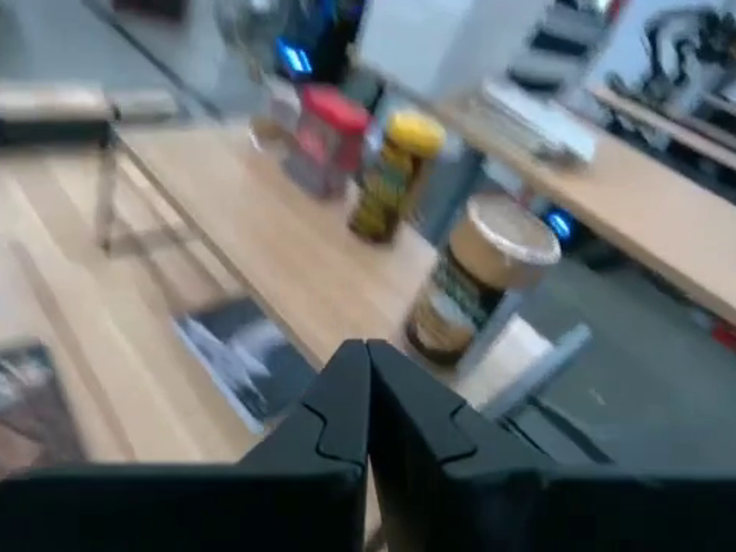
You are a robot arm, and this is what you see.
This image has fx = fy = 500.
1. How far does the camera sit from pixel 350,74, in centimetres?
~339.7 cm
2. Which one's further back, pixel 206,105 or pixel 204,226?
pixel 206,105
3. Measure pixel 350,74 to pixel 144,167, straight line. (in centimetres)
~323.7 cm
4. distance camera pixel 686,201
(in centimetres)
~128.1 cm
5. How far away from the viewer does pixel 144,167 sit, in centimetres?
~42.1 cm
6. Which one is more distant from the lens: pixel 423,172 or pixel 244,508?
pixel 423,172
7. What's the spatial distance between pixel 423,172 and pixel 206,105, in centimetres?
~248.4 cm
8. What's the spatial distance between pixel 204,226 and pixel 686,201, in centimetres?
~127.5 cm
